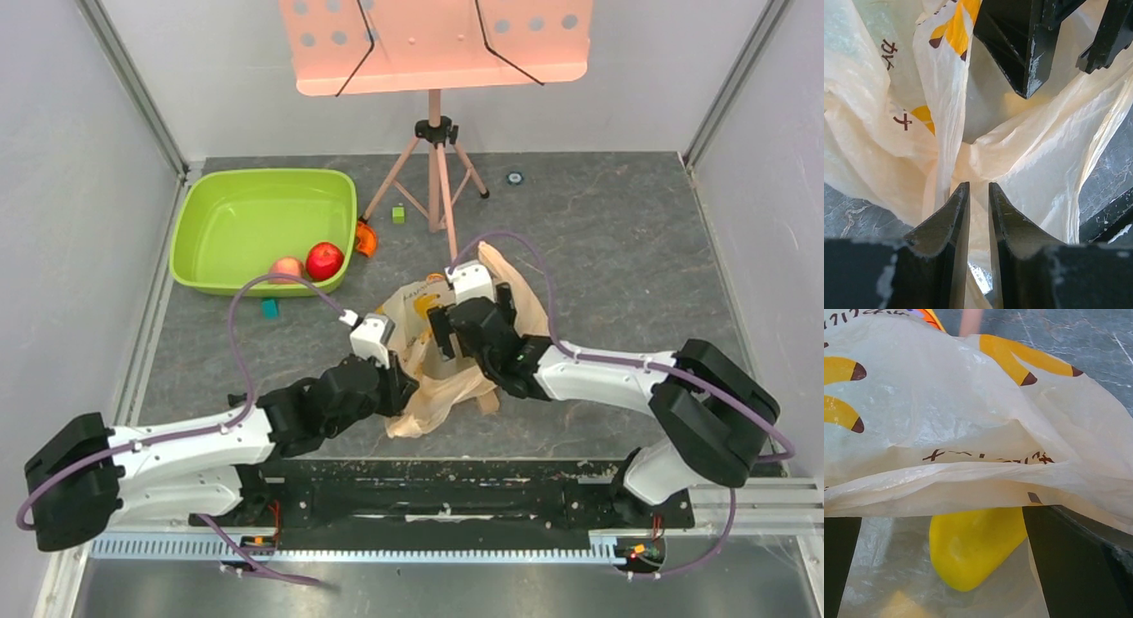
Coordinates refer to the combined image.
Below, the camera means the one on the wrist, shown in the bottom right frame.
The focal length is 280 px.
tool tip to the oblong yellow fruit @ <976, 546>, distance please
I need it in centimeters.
3.8 cm
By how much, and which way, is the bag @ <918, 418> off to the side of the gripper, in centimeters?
1.0 cm left
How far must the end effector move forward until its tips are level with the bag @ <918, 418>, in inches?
0.3 in
